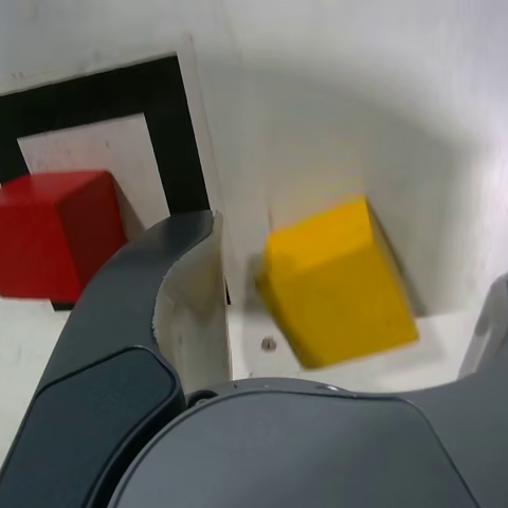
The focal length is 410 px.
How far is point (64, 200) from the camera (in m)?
0.14
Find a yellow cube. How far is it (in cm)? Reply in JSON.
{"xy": [340, 282], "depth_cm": 13.5}
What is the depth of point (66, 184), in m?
0.16
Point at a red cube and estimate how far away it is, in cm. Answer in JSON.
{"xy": [44, 234], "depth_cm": 14.6}
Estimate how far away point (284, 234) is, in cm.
16.2
